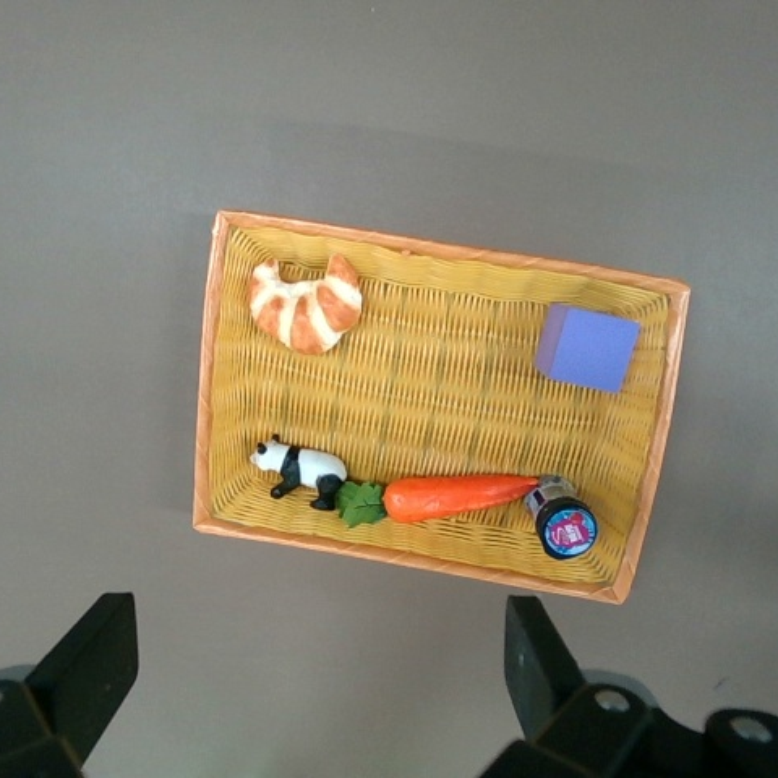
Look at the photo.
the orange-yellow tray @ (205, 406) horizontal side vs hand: Left
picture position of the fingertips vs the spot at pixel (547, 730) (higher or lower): Higher
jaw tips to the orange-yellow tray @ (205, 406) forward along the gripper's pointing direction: 39 centimetres
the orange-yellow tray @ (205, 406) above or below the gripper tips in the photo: Above
